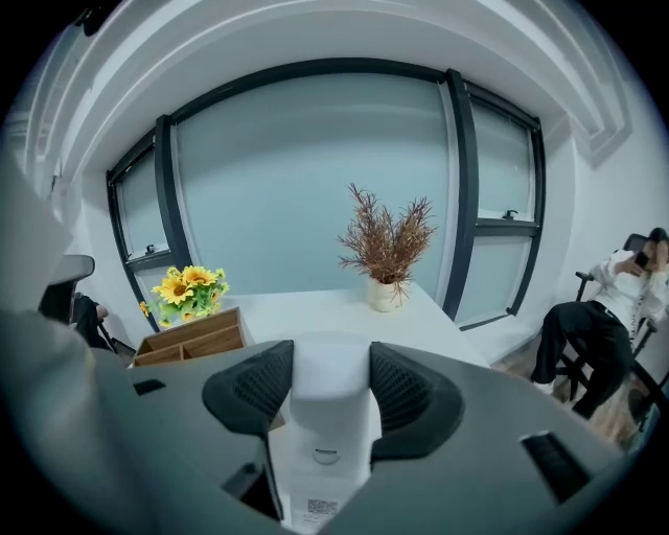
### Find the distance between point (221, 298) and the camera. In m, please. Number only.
0.494

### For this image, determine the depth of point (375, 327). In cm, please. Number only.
32.8

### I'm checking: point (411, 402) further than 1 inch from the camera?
yes

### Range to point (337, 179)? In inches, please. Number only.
27.2

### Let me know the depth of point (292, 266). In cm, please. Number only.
85.2

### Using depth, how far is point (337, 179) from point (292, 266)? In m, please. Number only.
0.508

